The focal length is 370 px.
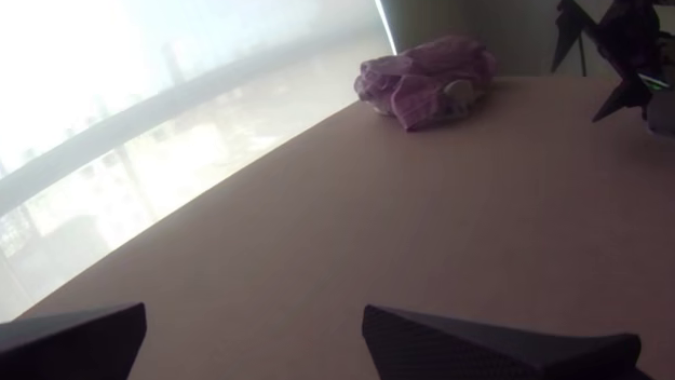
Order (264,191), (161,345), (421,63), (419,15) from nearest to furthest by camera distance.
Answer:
(161,345) < (264,191) < (421,63) < (419,15)

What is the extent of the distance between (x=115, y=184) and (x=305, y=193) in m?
0.43

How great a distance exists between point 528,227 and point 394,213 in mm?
136

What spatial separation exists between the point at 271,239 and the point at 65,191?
46.8 centimetres

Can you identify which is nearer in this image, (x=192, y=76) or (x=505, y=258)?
(x=505, y=258)

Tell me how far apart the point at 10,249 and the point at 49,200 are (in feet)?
0.40

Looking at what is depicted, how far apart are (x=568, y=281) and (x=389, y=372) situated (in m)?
0.21

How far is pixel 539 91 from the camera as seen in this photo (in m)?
0.64

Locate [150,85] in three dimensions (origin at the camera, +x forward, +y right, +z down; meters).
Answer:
(0.695, -0.382, -0.229)

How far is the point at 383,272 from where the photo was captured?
29.4 centimetres

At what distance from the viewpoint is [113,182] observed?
2.083 ft

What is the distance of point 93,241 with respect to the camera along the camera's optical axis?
1.965 ft

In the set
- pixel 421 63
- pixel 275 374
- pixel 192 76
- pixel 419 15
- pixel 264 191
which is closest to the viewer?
pixel 275 374

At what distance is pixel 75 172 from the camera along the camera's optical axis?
573 mm

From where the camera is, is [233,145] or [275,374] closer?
[275,374]

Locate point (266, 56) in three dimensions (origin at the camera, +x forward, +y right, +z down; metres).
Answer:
(0.927, -0.174, -0.353)

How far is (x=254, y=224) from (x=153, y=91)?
471mm

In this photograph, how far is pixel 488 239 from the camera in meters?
0.30

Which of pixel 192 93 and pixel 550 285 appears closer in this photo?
pixel 550 285

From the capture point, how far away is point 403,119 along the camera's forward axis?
611mm

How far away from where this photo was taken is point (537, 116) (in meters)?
0.53

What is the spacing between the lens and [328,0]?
3.443 feet

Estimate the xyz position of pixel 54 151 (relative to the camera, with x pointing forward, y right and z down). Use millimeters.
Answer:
(540, -511, -83)
